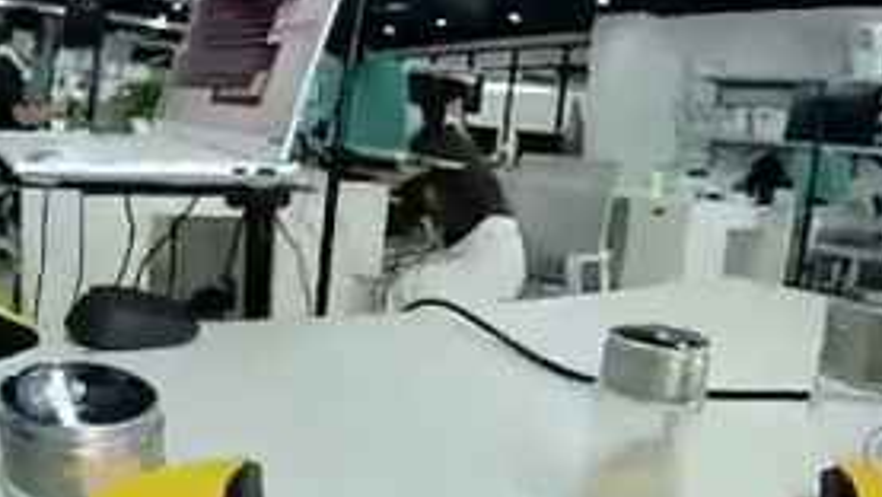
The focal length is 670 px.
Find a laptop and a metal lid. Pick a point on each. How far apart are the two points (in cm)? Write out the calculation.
Laptop: at (269, 4), depth: about 65.3 cm
Metal lid: at (651, 361), depth: about 25.5 cm
Offset in the image plane: about 41.2 cm
Depth offset = 65.3 - 25.5 = 39.8 cm
Distance = sqrt(offset in the image plane^2 + depth offset^2) = sqrt(41.2^2 + 39.8^2) = 57.3 cm
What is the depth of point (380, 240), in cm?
211.5
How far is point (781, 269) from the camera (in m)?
3.991
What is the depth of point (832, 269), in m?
4.110
